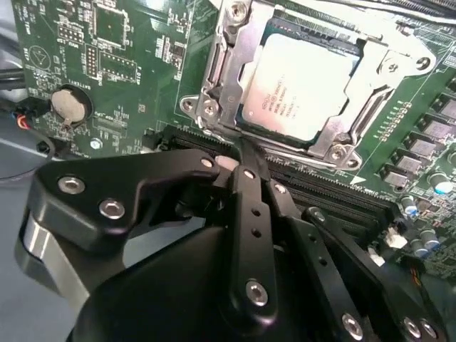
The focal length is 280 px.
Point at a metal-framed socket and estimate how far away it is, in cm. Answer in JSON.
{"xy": [220, 78], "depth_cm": 13.5}
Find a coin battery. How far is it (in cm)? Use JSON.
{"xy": [70, 106], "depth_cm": 16.0}
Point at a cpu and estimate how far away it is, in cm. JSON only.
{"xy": [302, 88], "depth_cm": 12.9}
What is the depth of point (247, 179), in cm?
12.0
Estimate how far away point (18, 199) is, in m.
0.16
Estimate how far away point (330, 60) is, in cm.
12.0
